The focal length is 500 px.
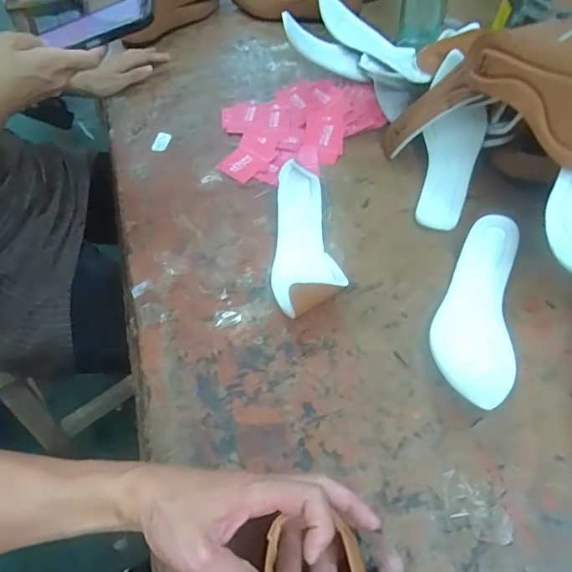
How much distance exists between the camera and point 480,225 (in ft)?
1.88

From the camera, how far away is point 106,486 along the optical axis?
34.1 cm

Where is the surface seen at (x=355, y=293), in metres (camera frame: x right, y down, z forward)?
(0.077, 0.009, 0.549)

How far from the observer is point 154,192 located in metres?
0.66

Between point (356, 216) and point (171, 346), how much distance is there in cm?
27.9

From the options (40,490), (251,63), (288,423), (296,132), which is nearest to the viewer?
(40,490)

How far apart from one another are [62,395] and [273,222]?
0.59m

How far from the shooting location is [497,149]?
64.3 cm

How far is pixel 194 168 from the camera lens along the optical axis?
689 mm

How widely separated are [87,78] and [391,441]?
689 mm

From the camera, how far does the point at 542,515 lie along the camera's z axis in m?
0.41

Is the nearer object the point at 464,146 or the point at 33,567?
the point at 464,146

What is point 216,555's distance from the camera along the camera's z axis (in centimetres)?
31.9

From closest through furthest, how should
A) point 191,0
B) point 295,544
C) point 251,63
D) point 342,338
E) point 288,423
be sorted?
1. point 295,544
2. point 288,423
3. point 342,338
4. point 251,63
5. point 191,0

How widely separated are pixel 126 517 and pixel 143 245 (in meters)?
0.34

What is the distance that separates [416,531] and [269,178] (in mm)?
458

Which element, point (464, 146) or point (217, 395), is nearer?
point (217, 395)

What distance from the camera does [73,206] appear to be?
76.5cm

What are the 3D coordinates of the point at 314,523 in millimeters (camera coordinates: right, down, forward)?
(18, 156, 330)

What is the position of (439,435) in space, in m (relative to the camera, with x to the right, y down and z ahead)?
(0.138, 0.134, 0.449)

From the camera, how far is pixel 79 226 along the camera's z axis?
2.476 feet

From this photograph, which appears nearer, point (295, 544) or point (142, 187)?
point (295, 544)

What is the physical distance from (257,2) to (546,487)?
3.127 feet
